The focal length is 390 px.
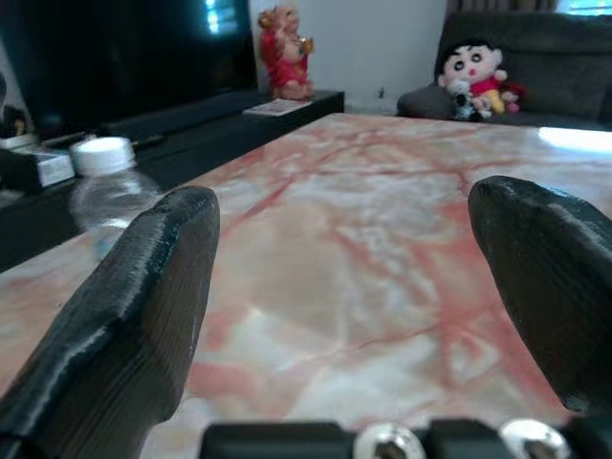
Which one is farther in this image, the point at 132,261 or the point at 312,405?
the point at 312,405

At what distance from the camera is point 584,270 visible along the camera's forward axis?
6.2 centimetres

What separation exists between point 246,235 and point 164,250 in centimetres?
33.2

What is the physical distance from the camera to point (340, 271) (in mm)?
332

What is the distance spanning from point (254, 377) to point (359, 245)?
0.168 m

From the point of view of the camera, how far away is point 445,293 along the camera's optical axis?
0.299m

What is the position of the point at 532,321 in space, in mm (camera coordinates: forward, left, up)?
(78, -46, -19)

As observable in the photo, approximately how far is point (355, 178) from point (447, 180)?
0.380ft

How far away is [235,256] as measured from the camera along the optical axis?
1.186 ft

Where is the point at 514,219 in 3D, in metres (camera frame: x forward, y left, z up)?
(0.080, -0.043, 0.001)

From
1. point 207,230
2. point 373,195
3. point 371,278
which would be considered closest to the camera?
point 207,230

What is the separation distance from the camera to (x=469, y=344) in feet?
0.830

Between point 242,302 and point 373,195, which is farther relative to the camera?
point 373,195

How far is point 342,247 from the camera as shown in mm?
364

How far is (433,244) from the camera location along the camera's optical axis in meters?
0.361

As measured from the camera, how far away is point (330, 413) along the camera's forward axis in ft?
0.706

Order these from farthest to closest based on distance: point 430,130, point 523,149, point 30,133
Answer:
point 30,133
point 430,130
point 523,149

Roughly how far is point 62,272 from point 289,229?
21.5 cm

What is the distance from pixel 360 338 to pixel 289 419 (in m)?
0.075

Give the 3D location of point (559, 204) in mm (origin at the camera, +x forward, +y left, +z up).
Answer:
(72, -48, 4)

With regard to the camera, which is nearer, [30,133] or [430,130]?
[430,130]

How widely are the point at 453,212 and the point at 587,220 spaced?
1.197 ft

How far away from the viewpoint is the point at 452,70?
1.797 metres
